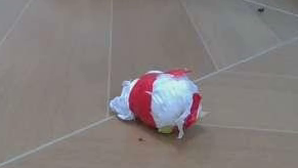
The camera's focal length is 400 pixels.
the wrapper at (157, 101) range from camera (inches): 13.8
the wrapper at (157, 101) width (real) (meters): 0.054
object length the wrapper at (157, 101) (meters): 0.079
